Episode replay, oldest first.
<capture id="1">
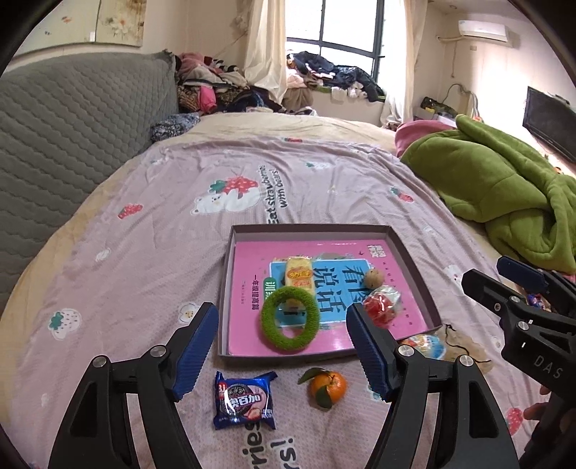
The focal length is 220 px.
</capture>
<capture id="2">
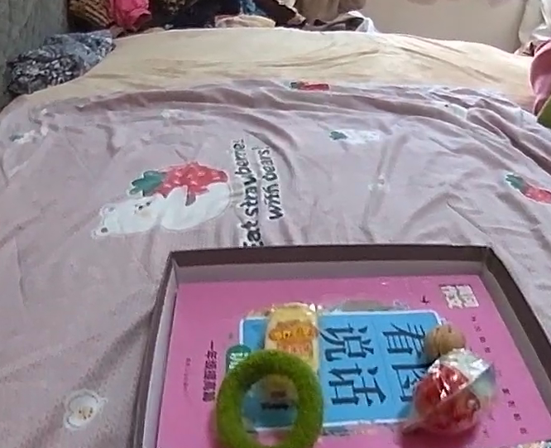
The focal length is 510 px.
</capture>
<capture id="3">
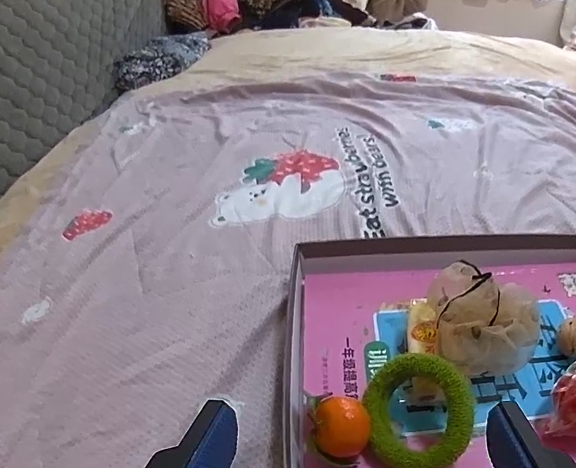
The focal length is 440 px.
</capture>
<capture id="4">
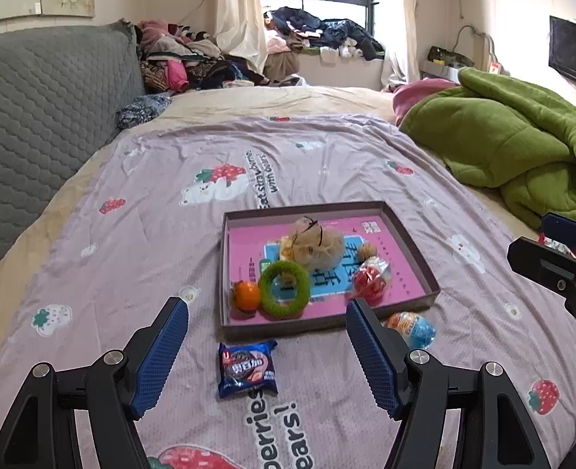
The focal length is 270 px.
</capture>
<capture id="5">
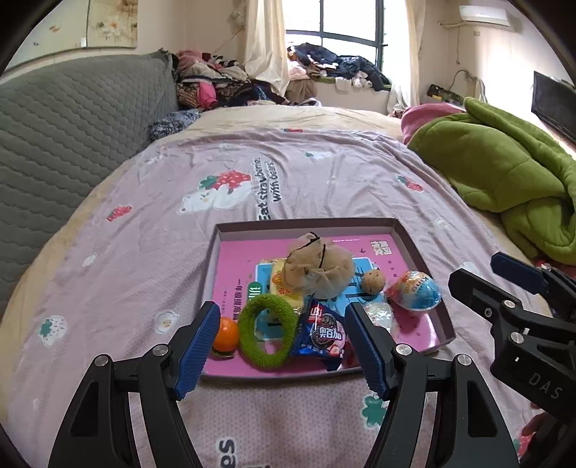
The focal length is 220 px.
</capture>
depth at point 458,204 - 39.8cm.
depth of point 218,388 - 19.2cm.
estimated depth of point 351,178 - 48.4cm.
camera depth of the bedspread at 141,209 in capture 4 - 50.6cm.
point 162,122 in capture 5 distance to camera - 91.4cm.
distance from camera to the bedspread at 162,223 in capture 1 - 39.9cm.
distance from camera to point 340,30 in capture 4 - 224.3cm.
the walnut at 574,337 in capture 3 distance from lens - 26.6cm.
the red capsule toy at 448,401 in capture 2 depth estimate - 28.5cm.
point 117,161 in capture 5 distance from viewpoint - 67.6cm.
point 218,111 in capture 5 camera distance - 121.9cm.
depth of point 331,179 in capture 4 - 60.6cm.
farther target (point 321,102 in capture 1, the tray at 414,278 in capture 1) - Point 321,102 in capture 1.
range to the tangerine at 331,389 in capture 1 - 19.3cm.
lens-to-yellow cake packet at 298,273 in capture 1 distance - 30.8cm.
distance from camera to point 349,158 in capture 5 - 55.9cm.
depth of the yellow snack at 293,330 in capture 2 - 36.6cm.
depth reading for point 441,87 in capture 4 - 71.1cm.
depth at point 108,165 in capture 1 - 61.5cm.
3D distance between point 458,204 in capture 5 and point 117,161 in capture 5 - 116.7cm.
